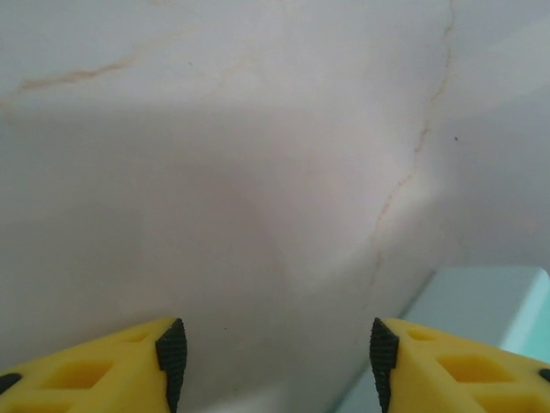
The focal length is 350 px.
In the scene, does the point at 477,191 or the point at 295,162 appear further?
the point at 477,191

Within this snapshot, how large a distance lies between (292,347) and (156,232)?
5.7cm

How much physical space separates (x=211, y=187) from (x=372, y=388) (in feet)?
0.280

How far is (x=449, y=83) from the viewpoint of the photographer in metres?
0.165

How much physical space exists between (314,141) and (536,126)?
161mm

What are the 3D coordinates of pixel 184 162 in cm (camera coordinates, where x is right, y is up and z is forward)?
(-2.6, 1.3, 10.0)

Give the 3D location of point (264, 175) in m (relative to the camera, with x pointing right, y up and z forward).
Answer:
(-0.003, 0.010, 0.113)

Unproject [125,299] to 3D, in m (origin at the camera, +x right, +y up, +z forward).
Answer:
(-0.039, -0.024, 0.090)

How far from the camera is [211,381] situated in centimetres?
9.8

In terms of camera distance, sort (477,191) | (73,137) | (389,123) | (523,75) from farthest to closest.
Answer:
(523,75)
(477,191)
(389,123)
(73,137)

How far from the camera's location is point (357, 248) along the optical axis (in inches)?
5.06

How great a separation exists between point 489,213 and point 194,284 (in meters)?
0.149

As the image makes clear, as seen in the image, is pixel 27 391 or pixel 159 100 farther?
pixel 159 100

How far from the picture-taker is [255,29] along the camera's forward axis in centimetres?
11.6

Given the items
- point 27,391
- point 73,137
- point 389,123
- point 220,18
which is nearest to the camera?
point 27,391

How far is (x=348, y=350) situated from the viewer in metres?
0.122

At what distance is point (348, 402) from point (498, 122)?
0.521 ft

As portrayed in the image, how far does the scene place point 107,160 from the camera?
0.297ft

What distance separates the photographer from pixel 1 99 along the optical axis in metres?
0.081

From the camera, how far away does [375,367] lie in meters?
0.091

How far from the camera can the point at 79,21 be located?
90 mm

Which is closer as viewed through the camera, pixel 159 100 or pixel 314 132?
pixel 159 100
